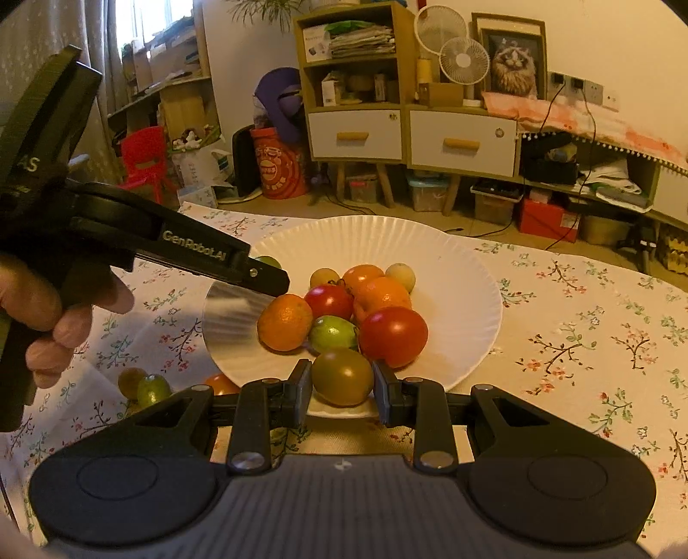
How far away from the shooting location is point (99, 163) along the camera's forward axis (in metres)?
1.596

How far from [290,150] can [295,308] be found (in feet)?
4.176

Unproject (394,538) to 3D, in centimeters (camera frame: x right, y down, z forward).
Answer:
(0.8, 3.5, 3.5)

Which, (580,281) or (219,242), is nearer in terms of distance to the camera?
(219,242)

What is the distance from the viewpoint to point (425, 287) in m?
0.246

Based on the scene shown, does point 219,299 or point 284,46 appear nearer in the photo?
point 219,299

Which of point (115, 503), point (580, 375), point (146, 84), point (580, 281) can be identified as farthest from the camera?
point (146, 84)

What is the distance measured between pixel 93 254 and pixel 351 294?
6.68 inches

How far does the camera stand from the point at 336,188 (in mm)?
1286

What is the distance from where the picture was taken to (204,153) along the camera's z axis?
139.1 cm

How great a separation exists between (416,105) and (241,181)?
85.5 cm

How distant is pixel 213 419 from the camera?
0.278ft

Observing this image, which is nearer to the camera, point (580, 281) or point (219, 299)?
point (219, 299)

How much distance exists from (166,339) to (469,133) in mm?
1007

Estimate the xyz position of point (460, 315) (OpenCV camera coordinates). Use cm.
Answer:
(8.0, 1.5, 20.6)

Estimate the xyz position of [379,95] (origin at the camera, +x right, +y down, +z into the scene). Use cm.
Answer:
(14.3, -74.8, 104.1)

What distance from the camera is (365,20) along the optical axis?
81.2 centimetres

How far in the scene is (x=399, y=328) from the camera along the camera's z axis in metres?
0.169

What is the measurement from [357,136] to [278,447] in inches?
43.20

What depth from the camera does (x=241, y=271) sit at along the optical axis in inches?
5.60

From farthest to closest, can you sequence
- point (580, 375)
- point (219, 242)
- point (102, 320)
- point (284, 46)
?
point (284, 46) → point (102, 320) → point (580, 375) → point (219, 242)

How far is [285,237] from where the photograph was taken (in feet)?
0.944

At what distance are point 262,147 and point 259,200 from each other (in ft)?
0.840
